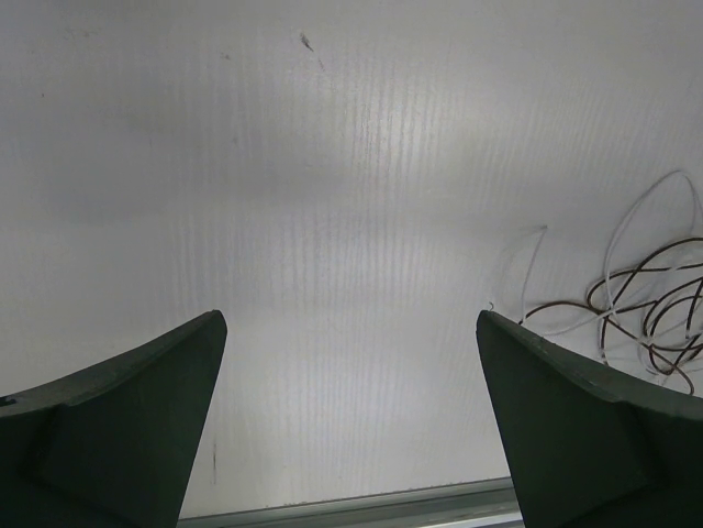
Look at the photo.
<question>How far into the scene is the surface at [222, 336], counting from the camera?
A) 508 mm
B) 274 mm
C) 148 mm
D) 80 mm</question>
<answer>C</answer>
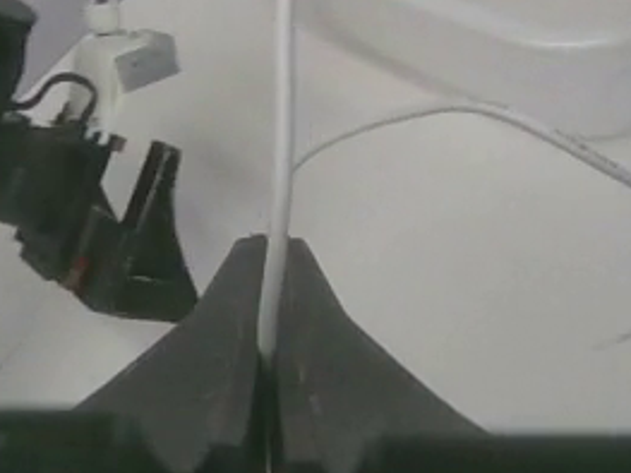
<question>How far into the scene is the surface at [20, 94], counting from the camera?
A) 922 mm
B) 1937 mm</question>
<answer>A</answer>
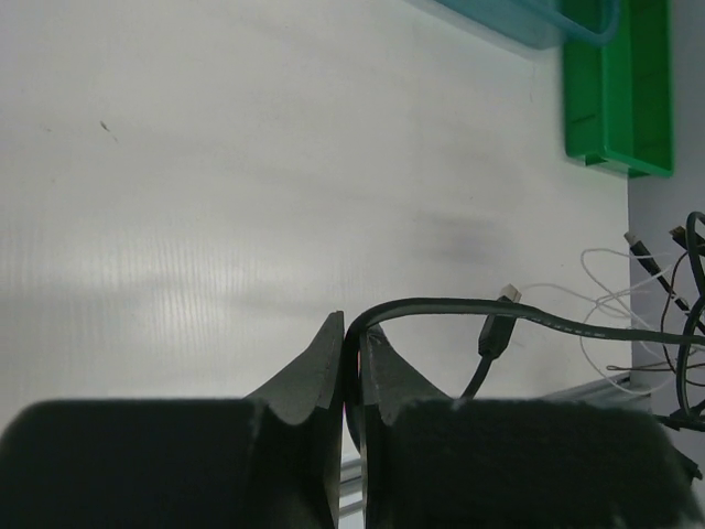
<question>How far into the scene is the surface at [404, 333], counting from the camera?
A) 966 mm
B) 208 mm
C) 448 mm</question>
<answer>C</answer>
